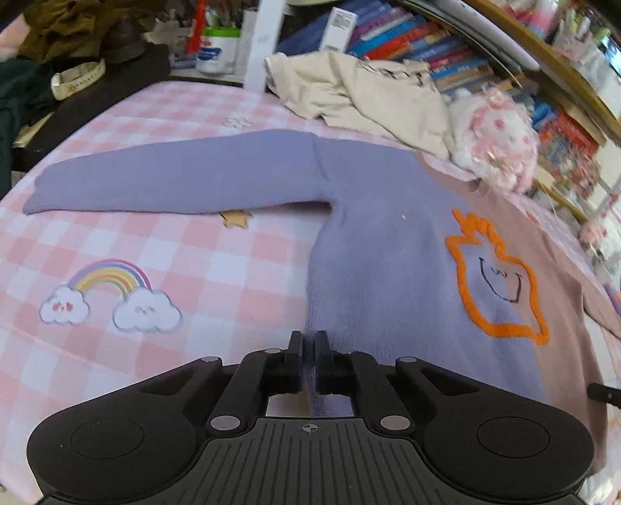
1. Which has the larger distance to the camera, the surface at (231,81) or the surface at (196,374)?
surface at (231,81)
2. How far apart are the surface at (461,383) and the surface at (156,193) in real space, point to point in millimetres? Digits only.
241
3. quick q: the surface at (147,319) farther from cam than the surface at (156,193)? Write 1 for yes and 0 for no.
0
